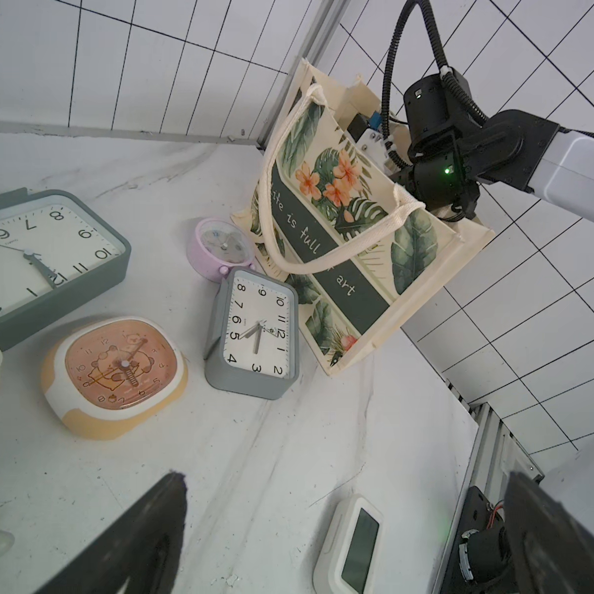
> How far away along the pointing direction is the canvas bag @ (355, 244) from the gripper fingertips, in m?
0.286
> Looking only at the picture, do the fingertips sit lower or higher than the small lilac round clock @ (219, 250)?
Lower
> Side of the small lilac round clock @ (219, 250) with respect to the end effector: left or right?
left
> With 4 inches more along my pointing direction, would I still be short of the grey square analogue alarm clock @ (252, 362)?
Yes
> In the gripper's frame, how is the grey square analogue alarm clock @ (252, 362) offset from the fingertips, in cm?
left 9.2; down 13.6; forward 23.5
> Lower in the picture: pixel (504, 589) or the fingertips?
Pixel (504, 589)
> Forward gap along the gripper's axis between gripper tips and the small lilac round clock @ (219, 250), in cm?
35.5
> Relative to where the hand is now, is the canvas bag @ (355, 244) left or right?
right
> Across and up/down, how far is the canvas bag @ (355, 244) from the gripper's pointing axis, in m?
right 0.020; down 0.027
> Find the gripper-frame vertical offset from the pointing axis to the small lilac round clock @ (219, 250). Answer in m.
down 0.058
